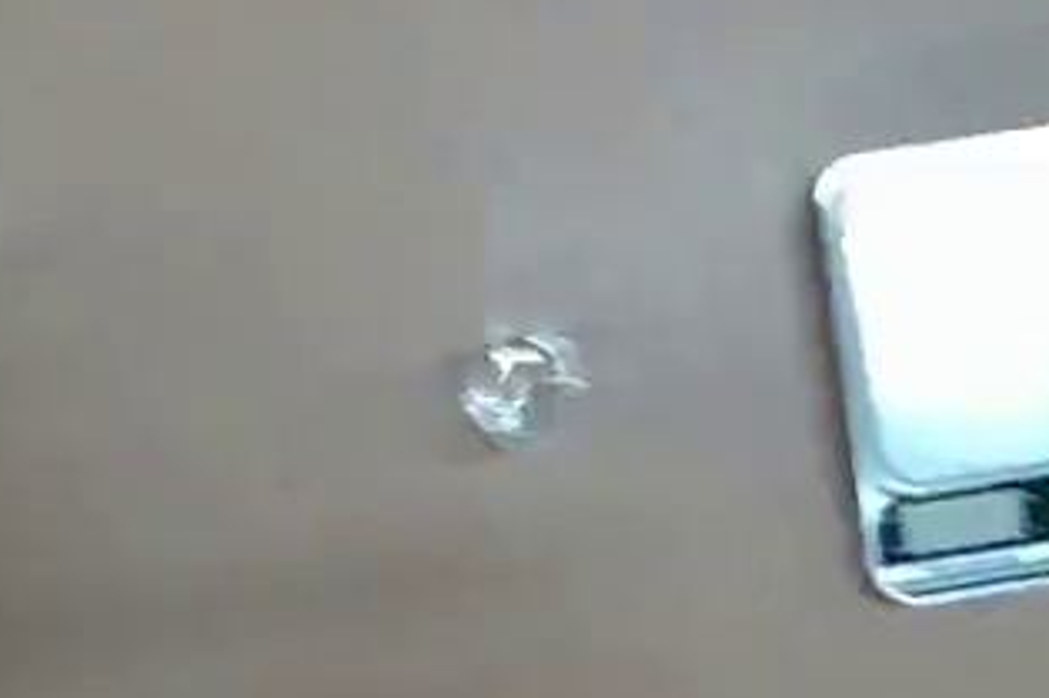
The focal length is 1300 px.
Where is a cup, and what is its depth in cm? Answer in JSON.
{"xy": [516, 389], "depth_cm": 59.5}
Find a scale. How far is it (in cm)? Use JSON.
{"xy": [1007, 362], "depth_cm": 56.6}
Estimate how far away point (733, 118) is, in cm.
59.0
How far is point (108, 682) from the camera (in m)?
0.602
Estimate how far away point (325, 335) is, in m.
0.595
